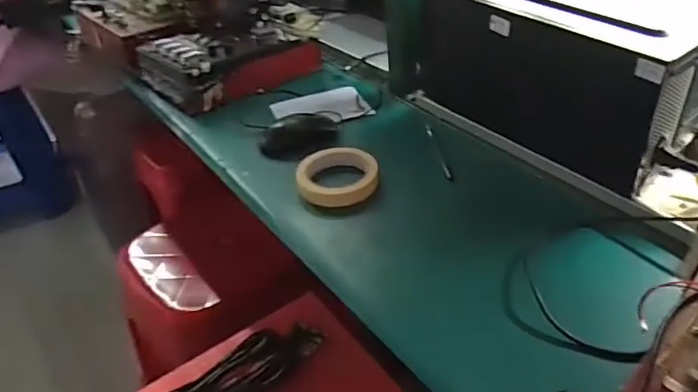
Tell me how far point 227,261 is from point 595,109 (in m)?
0.666

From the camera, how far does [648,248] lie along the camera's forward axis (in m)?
0.541

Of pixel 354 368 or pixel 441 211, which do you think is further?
pixel 354 368

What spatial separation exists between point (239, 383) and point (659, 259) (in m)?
0.547

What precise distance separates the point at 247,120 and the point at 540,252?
511 millimetres

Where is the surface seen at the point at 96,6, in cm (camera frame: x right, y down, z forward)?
(-47.4, -36.8, 108.3)

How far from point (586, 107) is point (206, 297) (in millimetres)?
685

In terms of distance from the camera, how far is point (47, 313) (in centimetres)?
145.9

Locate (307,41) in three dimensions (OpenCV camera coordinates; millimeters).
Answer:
(-68, -273, 928)

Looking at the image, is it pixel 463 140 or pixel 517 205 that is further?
pixel 463 140

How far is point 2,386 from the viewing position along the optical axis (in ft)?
4.641

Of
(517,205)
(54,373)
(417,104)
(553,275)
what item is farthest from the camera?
(54,373)

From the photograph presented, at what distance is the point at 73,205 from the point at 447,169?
1.453m

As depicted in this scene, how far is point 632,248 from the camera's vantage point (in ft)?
1.783

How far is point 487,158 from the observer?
2.255 ft

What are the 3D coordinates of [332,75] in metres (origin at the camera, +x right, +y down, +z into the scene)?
(-0.024, -0.219, 0.953)

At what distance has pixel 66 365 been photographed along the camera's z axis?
142.6 cm

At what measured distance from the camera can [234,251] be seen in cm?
98.7

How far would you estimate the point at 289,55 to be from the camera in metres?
0.920

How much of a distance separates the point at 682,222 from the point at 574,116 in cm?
22.4

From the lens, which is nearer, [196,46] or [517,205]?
[517,205]

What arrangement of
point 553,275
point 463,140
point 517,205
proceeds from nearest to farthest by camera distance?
point 553,275
point 517,205
point 463,140

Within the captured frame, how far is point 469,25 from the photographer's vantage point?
2.424ft
